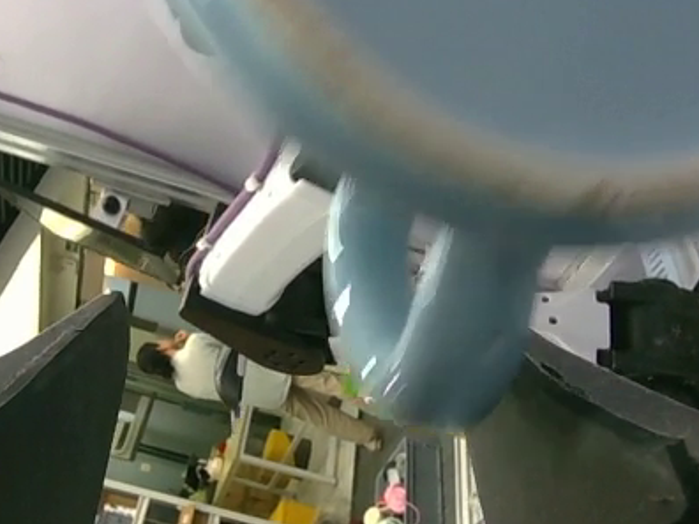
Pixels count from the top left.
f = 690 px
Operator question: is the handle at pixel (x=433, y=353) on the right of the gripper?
yep

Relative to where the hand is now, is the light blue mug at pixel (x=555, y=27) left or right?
Horizontally, the light blue mug at pixel (x=555, y=27) is offset from the gripper to the right.

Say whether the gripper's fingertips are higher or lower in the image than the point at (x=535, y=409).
In the image, the gripper's fingertips appear higher than the point at (x=535, y=409).

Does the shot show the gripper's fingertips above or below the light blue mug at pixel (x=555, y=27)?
In the shot, the gripper's fingertips are below the light blue mug at pixel (x=555, y=27).

